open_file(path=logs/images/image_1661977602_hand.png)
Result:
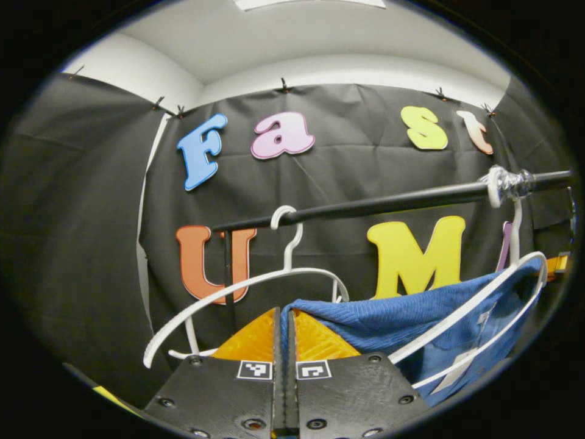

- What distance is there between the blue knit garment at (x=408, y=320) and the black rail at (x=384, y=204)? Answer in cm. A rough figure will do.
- 12 cm
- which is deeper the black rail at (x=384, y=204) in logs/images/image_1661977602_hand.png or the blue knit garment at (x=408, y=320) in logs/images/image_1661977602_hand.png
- the black rail
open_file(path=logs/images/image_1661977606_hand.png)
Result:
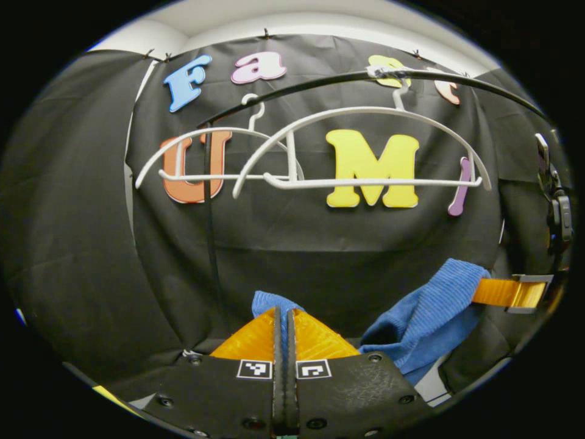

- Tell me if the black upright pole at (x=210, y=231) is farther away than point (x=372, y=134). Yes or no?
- no
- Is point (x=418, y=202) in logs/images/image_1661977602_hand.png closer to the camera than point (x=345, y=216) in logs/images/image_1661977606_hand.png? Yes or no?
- yes
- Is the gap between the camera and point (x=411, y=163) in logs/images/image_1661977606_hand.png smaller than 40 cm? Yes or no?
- no
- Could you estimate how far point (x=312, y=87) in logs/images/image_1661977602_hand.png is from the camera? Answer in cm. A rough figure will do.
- 64 cm
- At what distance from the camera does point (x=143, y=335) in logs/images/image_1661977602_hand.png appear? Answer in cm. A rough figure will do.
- 44 cm
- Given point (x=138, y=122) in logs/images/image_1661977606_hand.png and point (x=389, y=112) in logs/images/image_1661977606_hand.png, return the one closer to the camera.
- point (x=389, y=112) in logs/images/image_1661977606_hand.png
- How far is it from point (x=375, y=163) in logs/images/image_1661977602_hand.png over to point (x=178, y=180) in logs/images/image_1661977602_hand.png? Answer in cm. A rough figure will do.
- 70 cm
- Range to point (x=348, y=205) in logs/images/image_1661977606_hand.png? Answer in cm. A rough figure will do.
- 59 cm
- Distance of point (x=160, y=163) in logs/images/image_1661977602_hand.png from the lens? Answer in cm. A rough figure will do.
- 65 cm
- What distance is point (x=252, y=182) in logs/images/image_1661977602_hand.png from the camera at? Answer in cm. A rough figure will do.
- 60 cm
